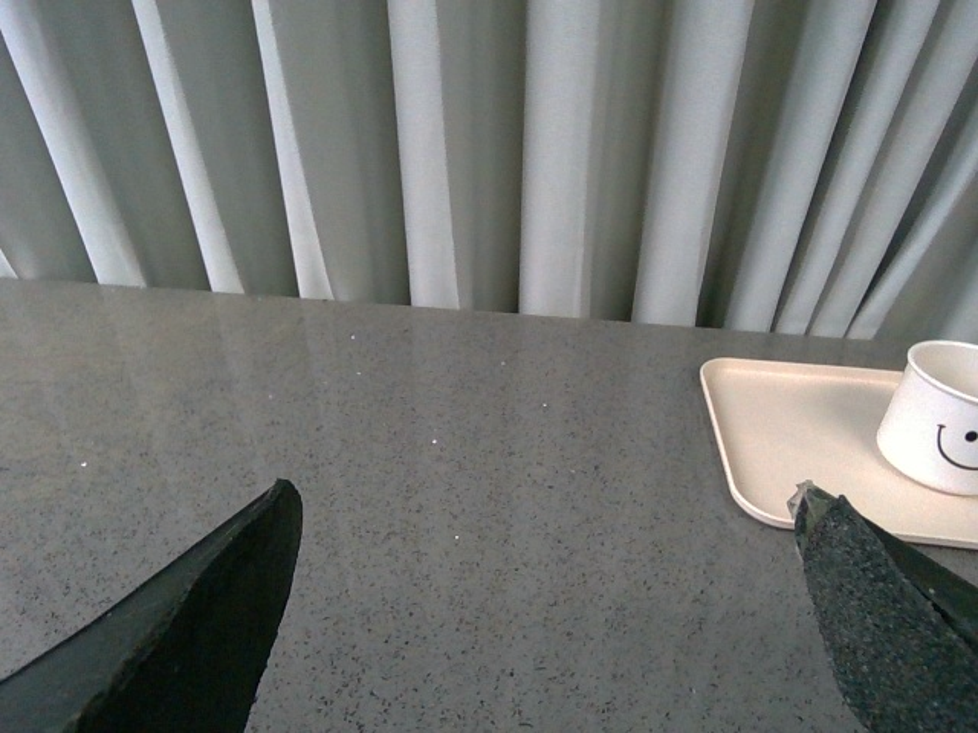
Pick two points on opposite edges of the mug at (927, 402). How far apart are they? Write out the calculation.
Actual size ~ 10.6 cm
Opposite edges: (927, 342), (927, 484)
Size in the image = 484 - 342 = 142 px
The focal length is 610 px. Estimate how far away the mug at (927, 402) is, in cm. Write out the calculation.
Distance from the camera = focal length * actual size / size in the image = 610 * 10.6 / 142 = 45.5 cm
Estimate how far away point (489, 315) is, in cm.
70.8
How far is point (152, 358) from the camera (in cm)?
61.4
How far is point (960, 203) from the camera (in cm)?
56.6
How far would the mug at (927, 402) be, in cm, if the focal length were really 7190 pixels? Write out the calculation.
Distance from the camera = focal length * actual size / size in the image = 7190 * 10.6 / 142 = 536.7 cm
